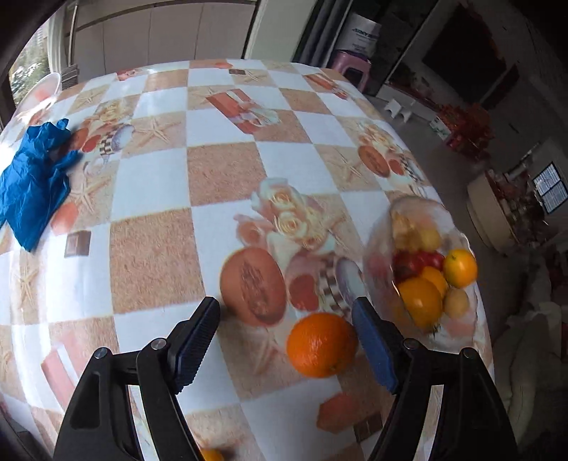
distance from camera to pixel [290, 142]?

About 20.3 cm.

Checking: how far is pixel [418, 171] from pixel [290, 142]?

It's about 18.7 cm.

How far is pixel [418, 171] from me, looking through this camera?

About 25.3 cm.

